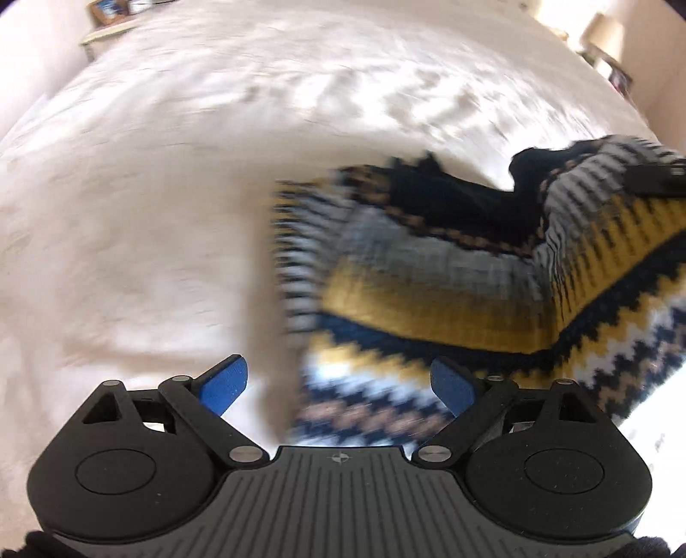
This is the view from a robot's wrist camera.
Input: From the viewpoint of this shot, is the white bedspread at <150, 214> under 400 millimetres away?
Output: yes
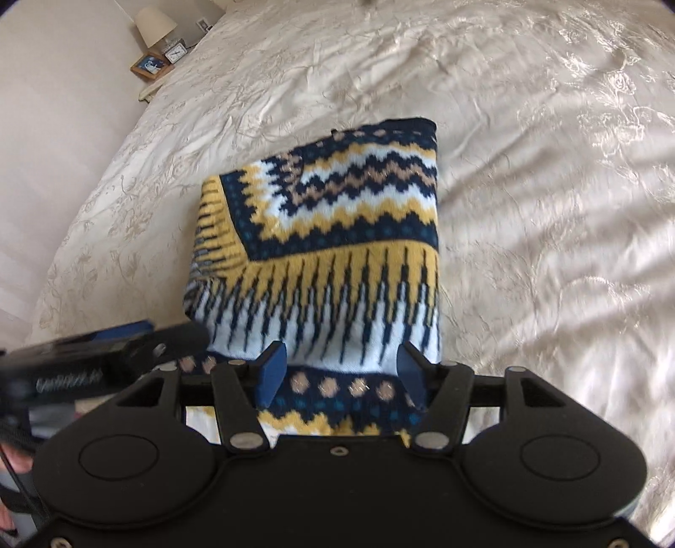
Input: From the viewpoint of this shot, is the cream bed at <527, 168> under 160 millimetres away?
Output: no
